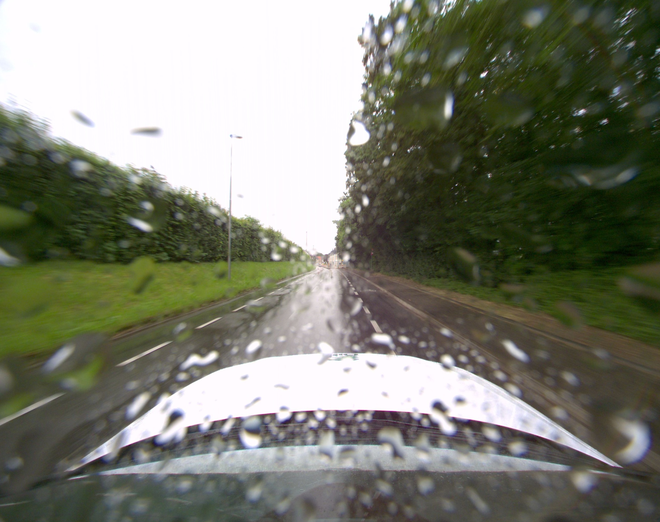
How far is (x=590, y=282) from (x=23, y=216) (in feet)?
44.9

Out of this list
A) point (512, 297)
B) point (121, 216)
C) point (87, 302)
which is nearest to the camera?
point (87, 302)

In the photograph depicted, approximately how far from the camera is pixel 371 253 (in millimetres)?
29052

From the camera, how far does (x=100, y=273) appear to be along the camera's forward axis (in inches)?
288

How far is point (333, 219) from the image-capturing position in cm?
3247

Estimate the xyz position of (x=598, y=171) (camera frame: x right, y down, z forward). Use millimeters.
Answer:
(5060, -1660, 4737)

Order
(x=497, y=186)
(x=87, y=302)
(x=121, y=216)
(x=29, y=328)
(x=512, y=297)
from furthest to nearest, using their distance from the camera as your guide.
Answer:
(x=121, y=216) → (x=497, y=186) → (x=512, y=297) → (x=87, y=302) → (x=29, y=328)

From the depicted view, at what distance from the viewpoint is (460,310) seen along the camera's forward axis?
22.3 ft

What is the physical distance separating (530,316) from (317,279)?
659 inches

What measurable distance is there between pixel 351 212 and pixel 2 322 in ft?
55.3

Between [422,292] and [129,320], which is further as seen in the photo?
[422,292]

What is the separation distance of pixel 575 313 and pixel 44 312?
10.6 meters

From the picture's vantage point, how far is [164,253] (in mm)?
11309

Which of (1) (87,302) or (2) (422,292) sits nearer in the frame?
(1) (87,302)

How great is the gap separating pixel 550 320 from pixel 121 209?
13297 mm

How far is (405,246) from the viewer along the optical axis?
14601 mm

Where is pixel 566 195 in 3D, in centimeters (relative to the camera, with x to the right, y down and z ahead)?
(480, -130, 510)

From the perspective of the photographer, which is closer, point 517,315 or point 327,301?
point 517,315

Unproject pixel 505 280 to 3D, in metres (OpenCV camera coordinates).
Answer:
(5.53, 0.67, 7.97)

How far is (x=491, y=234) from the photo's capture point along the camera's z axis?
6.95m

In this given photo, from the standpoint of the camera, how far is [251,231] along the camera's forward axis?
74.8ft

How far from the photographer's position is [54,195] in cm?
697

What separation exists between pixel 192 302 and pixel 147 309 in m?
1.60
